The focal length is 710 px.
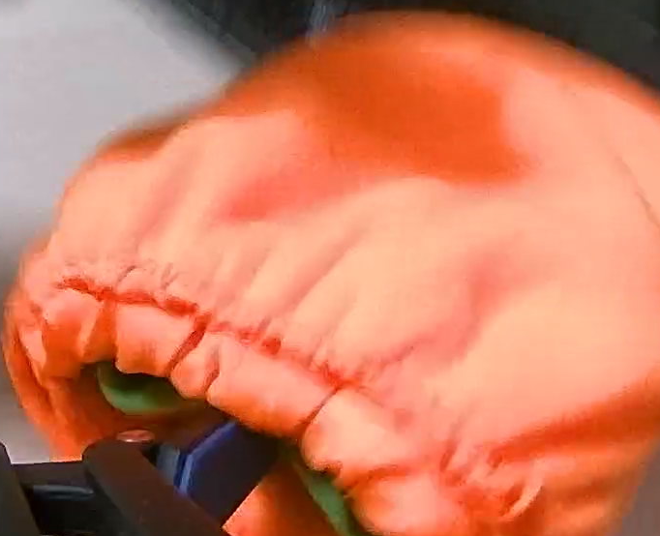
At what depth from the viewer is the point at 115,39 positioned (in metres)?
0.44

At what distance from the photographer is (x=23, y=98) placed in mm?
378

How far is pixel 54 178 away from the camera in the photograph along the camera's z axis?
1.092ft

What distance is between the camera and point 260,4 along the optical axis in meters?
0.45

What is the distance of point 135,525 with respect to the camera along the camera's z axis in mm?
75

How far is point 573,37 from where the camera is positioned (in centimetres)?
31.2

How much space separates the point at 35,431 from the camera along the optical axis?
0.23 metres

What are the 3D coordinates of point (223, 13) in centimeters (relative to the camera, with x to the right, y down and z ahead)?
(-7.4, -16.0, 44.7)

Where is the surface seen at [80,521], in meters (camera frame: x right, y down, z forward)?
(-0.035, 0.034, 0.091)

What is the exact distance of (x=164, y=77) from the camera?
41.6 cm

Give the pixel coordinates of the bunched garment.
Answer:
(391, 270)
